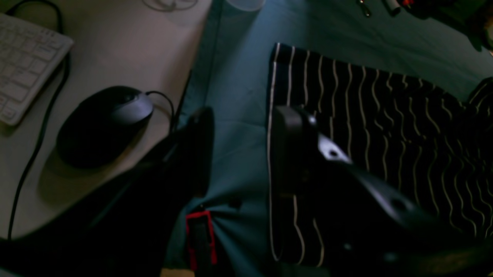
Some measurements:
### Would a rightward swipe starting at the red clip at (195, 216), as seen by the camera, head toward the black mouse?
No

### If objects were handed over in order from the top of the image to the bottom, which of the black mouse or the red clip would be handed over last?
The red clip

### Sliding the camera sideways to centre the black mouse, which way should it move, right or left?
Left

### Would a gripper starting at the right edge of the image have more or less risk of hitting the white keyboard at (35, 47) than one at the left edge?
Less

